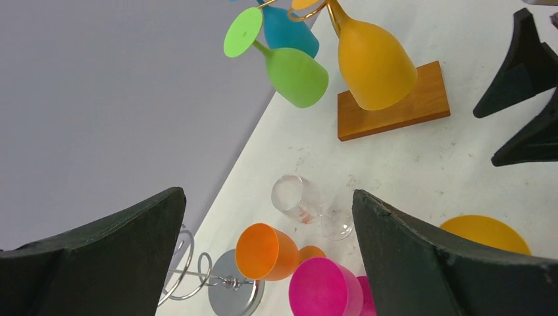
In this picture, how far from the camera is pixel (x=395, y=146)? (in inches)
21.5 in or so.

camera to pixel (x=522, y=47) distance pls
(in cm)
About 29.2 cm.

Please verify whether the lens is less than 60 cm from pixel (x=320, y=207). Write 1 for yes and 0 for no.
1

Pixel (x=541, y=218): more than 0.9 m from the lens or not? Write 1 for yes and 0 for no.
0

